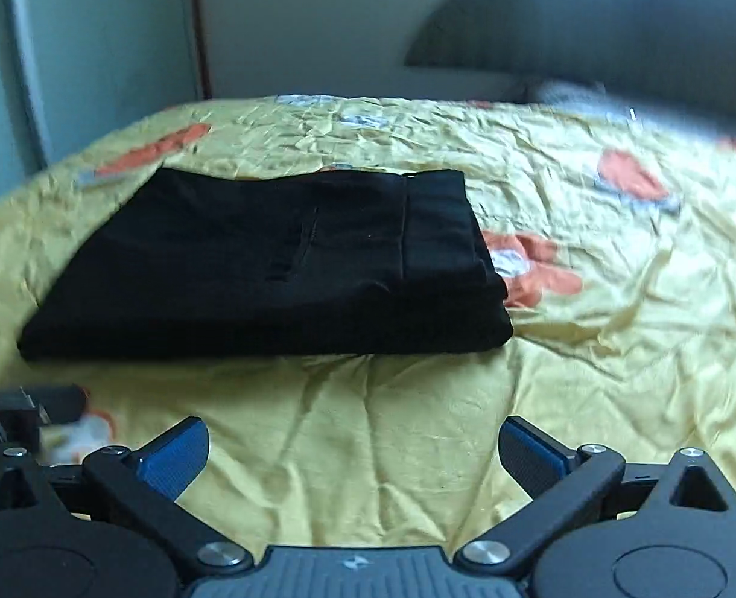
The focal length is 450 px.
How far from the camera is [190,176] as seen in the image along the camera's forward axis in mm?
352

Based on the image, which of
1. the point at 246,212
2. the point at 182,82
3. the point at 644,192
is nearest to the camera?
the point at 246,212

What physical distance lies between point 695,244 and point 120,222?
0.469 meters

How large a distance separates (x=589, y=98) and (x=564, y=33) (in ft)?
1.096

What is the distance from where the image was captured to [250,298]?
0.214m

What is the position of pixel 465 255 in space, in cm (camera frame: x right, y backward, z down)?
(5.2, -23.8, -2.3)

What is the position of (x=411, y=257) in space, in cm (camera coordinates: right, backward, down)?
(2.3, -24.2, -2.2)

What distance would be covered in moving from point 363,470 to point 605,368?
13.5cm

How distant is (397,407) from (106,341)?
0.153 meters

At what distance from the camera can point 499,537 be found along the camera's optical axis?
60 mm

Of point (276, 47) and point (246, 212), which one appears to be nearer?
point (246, 212)

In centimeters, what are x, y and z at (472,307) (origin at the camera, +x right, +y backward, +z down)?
(5.2, -22.1, 0.4)

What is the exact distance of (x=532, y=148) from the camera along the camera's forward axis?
1.628 ft

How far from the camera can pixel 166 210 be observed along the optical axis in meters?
0.315

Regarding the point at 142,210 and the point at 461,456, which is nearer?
the point at 461,456

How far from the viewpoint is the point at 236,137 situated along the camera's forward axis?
0.540 m

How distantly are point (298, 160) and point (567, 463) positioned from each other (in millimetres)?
424

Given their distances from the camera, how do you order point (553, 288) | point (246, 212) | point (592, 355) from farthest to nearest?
1. point (246, 212)
2. point (553, 288)
3. point (592, 355)

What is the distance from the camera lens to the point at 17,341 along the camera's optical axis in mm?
207

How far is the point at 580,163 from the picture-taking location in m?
0.459

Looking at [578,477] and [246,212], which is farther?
[246,212]

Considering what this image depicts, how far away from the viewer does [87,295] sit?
22.4 centimetres

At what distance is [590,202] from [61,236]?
48.2 centimetres
